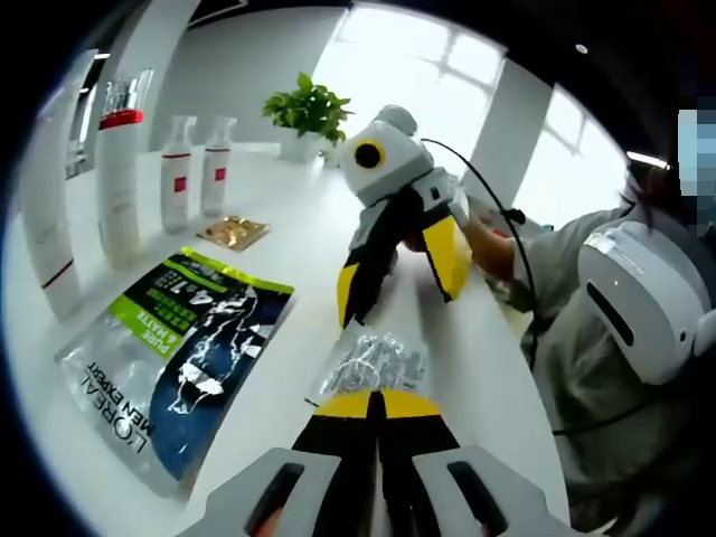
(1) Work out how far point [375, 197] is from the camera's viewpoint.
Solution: around 20.9 cm
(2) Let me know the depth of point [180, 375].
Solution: around 8.4 cm
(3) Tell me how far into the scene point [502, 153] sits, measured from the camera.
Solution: around 191.5 cm
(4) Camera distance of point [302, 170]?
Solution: around 65.2 cm
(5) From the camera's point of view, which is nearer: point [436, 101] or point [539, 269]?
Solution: point [539, 269]
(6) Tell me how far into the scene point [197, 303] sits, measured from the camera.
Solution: around 12.4 cm
